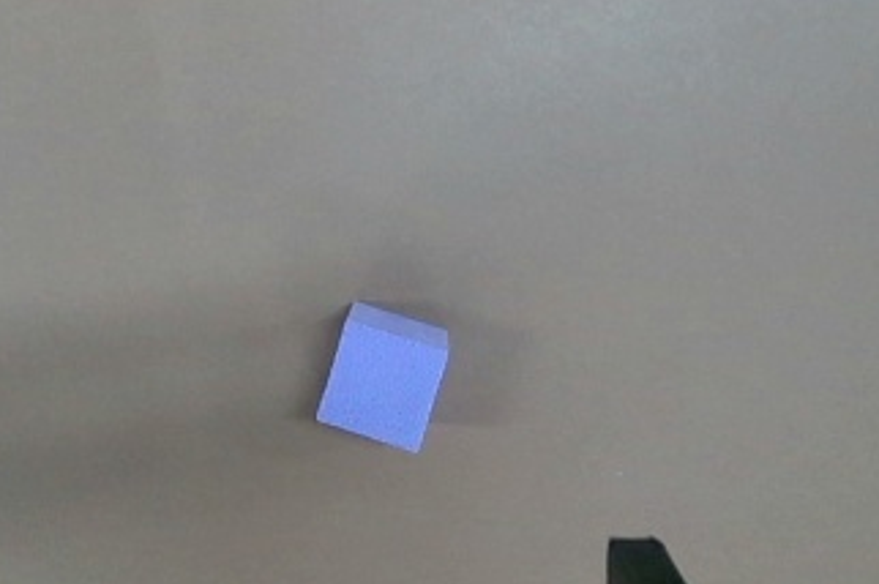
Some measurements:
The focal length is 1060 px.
depth from camera for the purple block at (380, 388)
[centimetres] Tell me briefly.
Answer: The purple block at (380, 388) has a depth from the camera of 58 cm.
Grasp planning: width of the purple block at (380, 388), in centimetres? Tell me briefly.
Answer: Edge to edge, the purple block at (380, 388) spans 6 cm.
